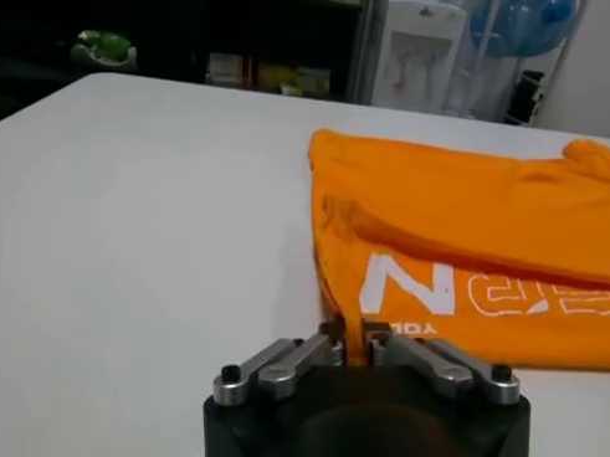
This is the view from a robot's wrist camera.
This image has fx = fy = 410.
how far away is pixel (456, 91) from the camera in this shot 190.1 cm
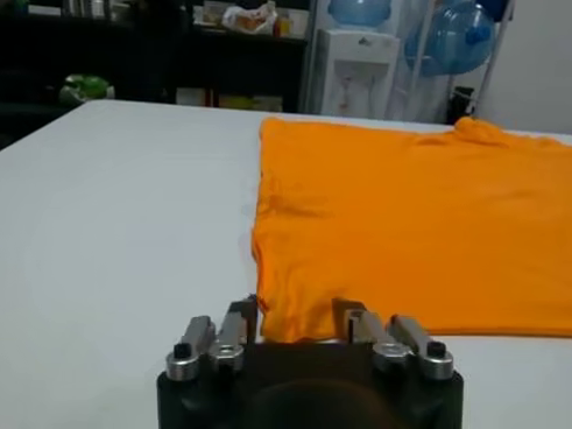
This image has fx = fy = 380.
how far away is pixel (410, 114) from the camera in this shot 212.7 cm
